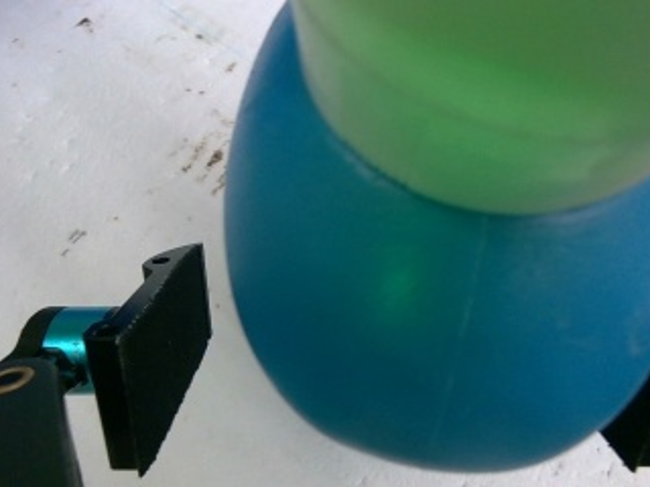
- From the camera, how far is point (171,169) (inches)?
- Estimated at 9.2 inches.
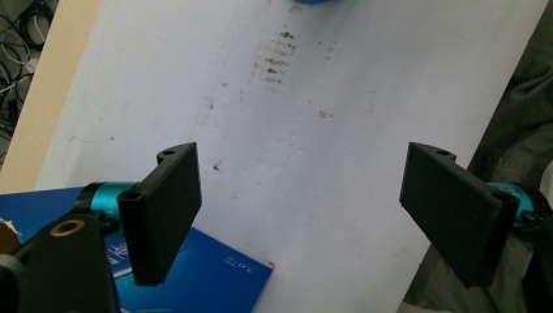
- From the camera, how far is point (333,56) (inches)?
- Estimated at 12.7 inches.
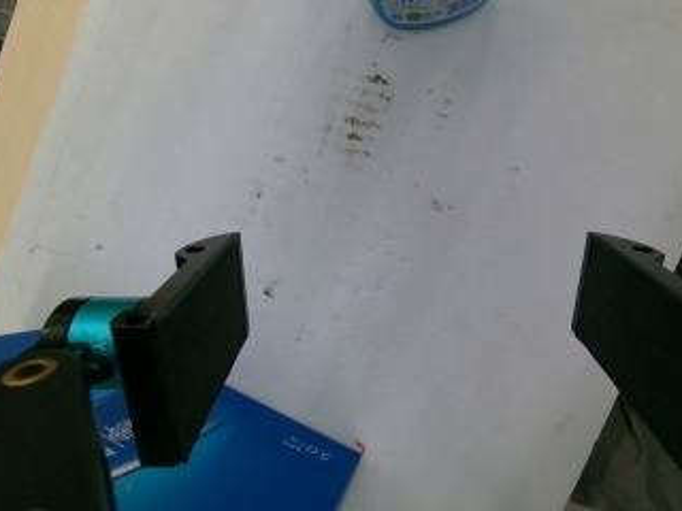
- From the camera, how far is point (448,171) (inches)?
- Estimated at 13.0 inches.
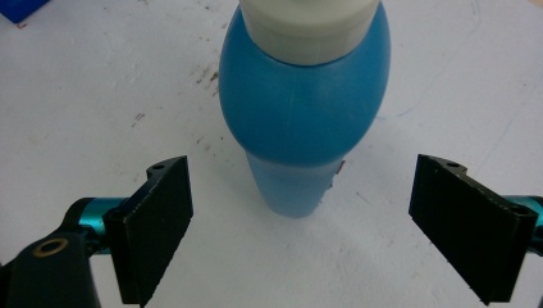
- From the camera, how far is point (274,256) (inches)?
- Estimated at 8.6 inches.
